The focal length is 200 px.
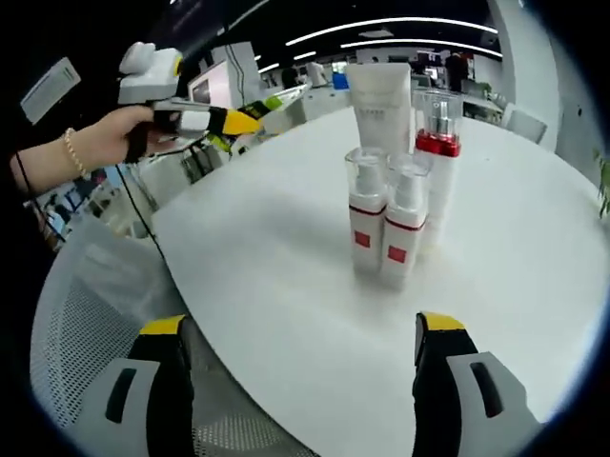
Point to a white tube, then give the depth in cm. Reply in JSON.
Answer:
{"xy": [379, 100], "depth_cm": 13.5}

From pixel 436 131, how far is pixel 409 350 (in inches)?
6.91

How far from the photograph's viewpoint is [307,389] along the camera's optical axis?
12.6cm

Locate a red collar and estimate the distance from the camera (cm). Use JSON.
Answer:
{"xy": [437, 145], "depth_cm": 11.5}

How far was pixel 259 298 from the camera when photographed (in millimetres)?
209

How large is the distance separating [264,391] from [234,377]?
0.108ft

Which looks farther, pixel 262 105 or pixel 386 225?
pixel 262 105

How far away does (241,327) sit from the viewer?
0.184m

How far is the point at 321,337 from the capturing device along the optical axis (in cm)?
16.1

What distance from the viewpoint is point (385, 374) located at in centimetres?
12.0

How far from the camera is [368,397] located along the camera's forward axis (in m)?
0.110

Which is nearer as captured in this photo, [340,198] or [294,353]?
[294,353]

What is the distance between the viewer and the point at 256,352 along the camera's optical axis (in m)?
0.161

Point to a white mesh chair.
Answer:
(87, 323)

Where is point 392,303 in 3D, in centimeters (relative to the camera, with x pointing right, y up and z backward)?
(8.4, -6.8, -16.7)

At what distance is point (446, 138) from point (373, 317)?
16.2 centimetres

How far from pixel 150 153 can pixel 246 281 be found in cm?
21.7

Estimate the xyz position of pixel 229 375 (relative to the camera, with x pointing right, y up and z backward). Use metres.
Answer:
(-0.071, -0.143, -0.151)

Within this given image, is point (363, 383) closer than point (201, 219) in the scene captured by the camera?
Yes

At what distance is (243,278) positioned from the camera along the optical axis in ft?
0.774
